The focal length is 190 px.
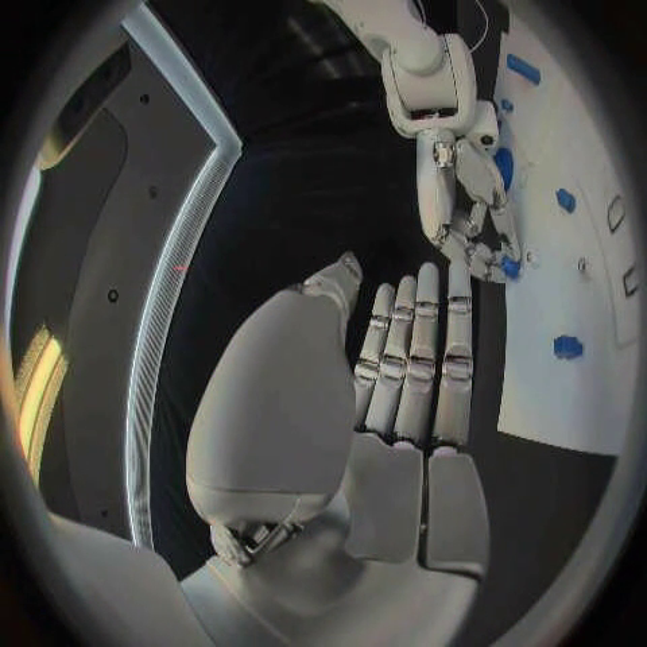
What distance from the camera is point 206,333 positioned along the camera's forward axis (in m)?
0.85

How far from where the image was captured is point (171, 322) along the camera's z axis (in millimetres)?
1010

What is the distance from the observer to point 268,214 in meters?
0.91

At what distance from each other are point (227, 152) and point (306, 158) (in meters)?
0.89

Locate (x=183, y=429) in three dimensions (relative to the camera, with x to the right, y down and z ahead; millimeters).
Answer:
(-788, 467, 765)

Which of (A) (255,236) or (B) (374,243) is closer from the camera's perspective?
(B) (374,243)

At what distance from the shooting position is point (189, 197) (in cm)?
104.2

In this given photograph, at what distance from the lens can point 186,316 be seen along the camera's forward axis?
954mm

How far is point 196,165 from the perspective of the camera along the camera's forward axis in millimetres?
1040

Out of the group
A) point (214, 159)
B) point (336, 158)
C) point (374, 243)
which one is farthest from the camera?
point (214, 159)

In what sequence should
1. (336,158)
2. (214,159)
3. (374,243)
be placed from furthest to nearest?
1. (214,159)
2. (336,158)
3. (374,243)

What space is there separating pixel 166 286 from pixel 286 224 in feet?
3.13

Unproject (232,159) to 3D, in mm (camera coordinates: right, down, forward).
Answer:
(-837, -1174, 1253)

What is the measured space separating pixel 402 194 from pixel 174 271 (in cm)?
146.0

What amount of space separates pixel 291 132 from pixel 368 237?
43.46 inches

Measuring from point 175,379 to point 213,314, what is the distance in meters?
0.44

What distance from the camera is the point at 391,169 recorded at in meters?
0.72

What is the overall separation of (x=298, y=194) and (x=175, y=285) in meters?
0.99

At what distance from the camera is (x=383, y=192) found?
0.70 m

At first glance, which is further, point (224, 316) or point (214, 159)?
point (214, 159)

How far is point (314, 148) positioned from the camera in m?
0.96

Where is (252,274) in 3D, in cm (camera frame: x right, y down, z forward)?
(-35.8, -19.3, 83.5)

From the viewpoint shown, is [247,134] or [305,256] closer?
[305,256]
